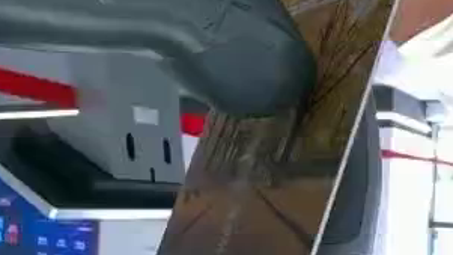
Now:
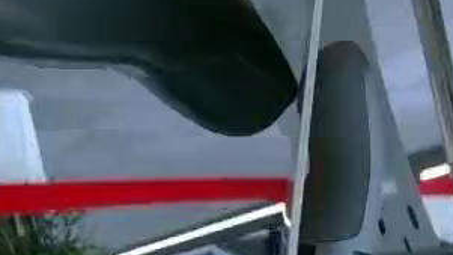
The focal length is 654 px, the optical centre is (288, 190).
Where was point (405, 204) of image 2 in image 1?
[162, 137]
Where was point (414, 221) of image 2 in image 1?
[167, 155]
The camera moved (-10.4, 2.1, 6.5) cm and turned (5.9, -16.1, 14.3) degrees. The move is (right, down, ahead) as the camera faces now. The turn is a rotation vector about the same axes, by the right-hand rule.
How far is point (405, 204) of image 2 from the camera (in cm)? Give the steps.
Same point in image 1: (162, 137)
Lens distortion: small
Without the rotation = (162, 137) rotated by (-5.9, 16.1, -14.3) degrees = (345, 214)
Parallax in x = 345 − 405 = -60 px
Pixels from centre = 345 − 288 = 57 px
Depth = (focal length × move right − pixels from centre × move ahead) / parallax = (654 × (-10.4) − 57 × 6.5) / (-60) = (-6801.6 − 370.5) / (-60) = -7172.1 / (-60) = 119.5 cm
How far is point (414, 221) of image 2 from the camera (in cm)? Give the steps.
Same point in image 1: (167, 155)
Lens distortion: small
Without the rotation = (167, 155) rotated by (-5.9, 16.1, -14.3) degrees = (354, 230)
Parallax in x = 354 − 414 = -60 px
Pixels from centre = 354 − 288 = 66 px
Depth = (focal length × move right − pixels from centre × move ahead) / parallax = (654 × (-10.4) − 66 × 6.5) / (-60) = (-6801.6 − 429) / (-60) = -7230.6 / (-60) = 120.5 cm
